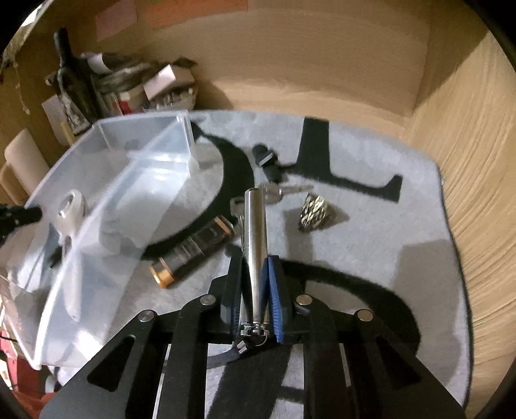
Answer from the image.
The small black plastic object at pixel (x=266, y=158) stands 22 mm high.
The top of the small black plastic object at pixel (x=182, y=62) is 109 mm above the table.
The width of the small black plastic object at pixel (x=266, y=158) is 22 mm.
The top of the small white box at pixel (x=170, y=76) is 99 mm above the table.
